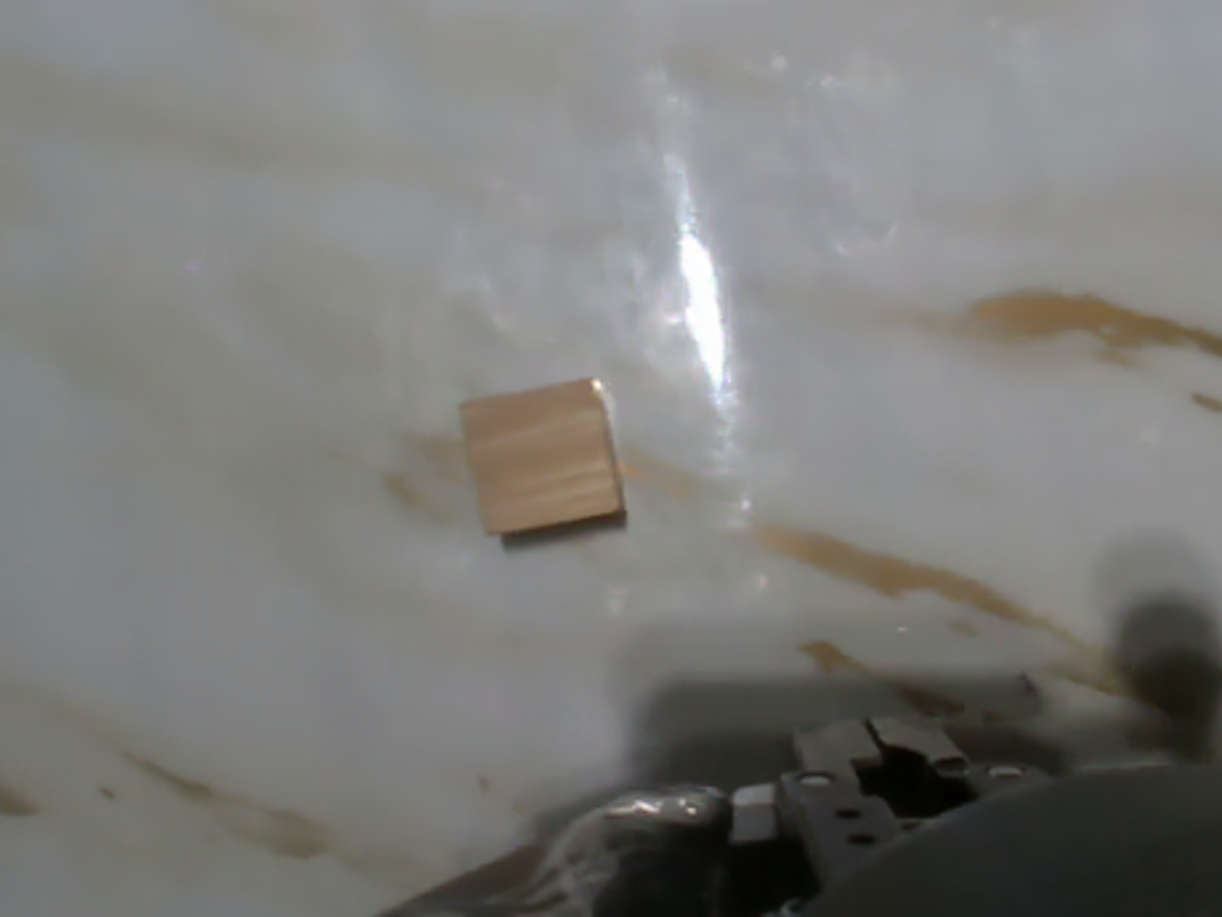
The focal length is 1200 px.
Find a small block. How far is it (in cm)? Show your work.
Location: (540, 439)
Edges: (473, 470), (611, 445)
Apparent size = sqrt((611 - 473)^2 + (470 - 445)^2) = 140 px
Real size: about 3.0 cm
Distance = focal length * real size / apparent size = 1200 * 3.0 / 140 = 25.7 cm
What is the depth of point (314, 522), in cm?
28.6
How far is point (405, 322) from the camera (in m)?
0.287
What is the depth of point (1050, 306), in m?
0.285
